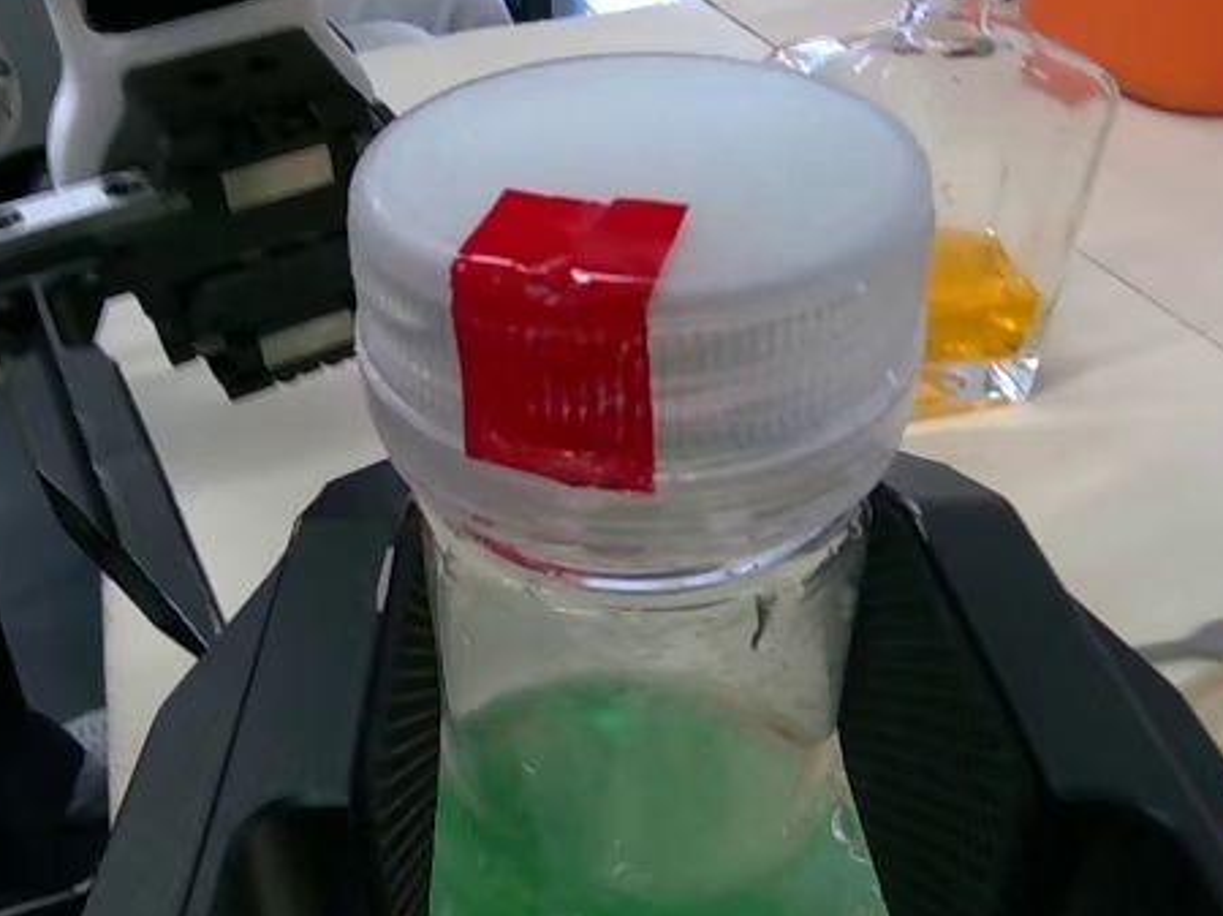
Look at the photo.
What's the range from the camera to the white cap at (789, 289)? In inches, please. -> 2.3 inches
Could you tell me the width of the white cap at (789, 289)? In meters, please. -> 0.035 meters
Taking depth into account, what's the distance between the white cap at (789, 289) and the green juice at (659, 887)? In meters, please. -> 0.057 meters
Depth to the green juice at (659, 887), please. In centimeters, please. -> 9.0 centimeters
